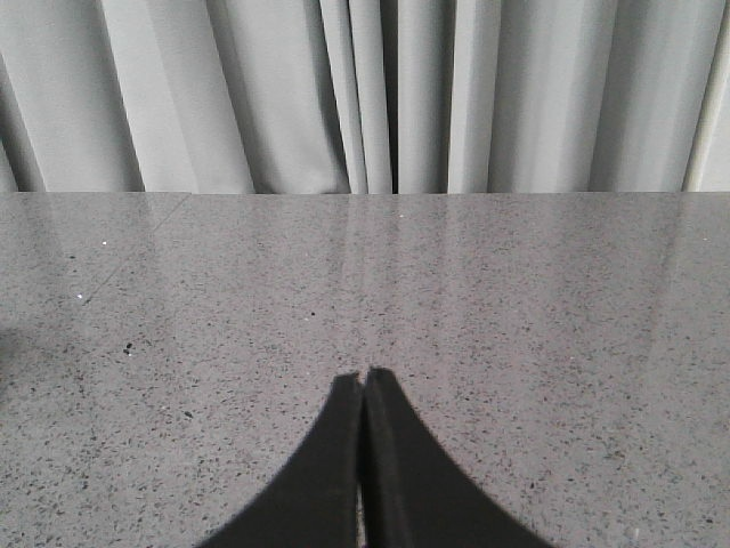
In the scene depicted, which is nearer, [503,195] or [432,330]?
[432,330]

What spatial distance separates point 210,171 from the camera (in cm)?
65.2

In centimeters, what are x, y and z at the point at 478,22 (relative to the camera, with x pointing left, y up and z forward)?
(-11.2, 24.7, 57.9)

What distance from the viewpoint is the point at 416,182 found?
66.9 centimetres

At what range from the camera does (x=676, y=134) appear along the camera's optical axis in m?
0.616

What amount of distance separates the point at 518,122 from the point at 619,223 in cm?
16.4

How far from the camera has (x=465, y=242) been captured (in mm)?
530

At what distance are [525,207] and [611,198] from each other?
0.106 meters

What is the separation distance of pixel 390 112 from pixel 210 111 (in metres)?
0.202

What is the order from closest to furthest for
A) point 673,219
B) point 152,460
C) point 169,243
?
point 152,460 < point 169,243 < point 673,219

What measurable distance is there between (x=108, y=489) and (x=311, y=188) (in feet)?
1.534

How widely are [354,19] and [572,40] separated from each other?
225mm

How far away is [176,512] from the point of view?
0.268 m

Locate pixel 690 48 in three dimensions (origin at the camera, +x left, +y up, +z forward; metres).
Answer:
(-0.327, 0.217, 0.572)

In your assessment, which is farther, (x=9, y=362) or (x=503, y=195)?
(x=503, y=195)

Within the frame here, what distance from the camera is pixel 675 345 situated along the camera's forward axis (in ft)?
1.253

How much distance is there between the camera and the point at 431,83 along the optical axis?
621 millimetres

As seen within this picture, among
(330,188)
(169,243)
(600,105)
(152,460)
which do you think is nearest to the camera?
(152,460)

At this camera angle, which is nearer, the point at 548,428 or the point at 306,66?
the point at 548,428

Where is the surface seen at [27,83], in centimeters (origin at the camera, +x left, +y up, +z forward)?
(37.6, 19.6, 62.1)

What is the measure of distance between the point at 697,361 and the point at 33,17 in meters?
0.691

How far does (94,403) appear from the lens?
0.335m

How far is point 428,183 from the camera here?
2.209 ft
